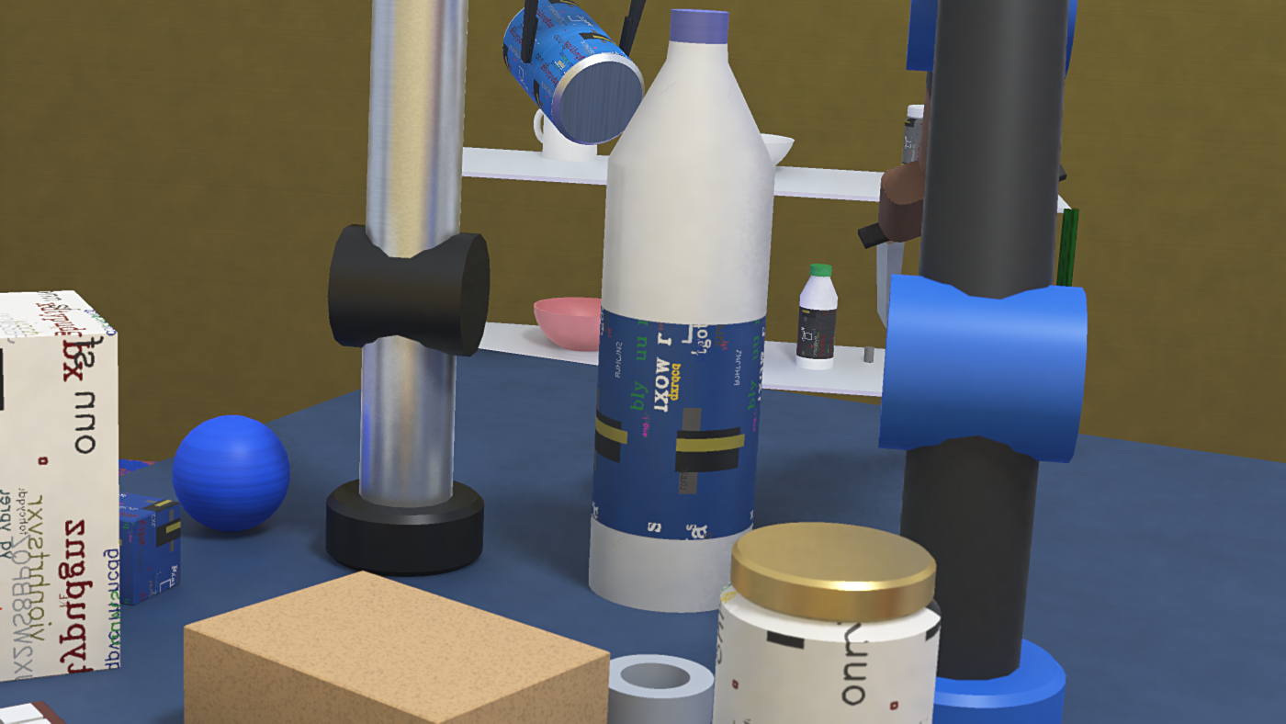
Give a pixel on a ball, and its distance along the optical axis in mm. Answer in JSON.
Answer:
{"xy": [231, 473], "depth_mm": 1094}

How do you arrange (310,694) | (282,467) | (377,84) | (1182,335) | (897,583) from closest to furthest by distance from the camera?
(897,583) → (310,694) → (377,84) → (282,467) → (1182,335)

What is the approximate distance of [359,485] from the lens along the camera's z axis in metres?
1.093

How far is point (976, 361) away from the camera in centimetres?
82.3

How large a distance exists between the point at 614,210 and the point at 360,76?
288.5 centimetres

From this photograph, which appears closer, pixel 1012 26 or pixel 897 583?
pixel 897 583

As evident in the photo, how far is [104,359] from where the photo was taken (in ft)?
2.896

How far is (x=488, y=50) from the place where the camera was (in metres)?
3.770

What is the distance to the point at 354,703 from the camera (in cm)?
77.3

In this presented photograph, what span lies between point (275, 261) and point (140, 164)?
32.7cm

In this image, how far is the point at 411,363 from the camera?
1.056m

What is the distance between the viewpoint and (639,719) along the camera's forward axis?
0.868 meters

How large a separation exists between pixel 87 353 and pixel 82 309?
0.180ft

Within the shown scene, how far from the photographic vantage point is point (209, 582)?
3.419ft

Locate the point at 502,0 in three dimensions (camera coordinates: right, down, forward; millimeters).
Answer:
(-268, -692, 3748)

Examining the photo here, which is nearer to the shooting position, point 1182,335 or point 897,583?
point 897,583

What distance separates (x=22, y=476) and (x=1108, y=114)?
3082mm

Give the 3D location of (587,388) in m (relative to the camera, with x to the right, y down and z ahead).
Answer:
(-0.043, 0.020, 1.528)
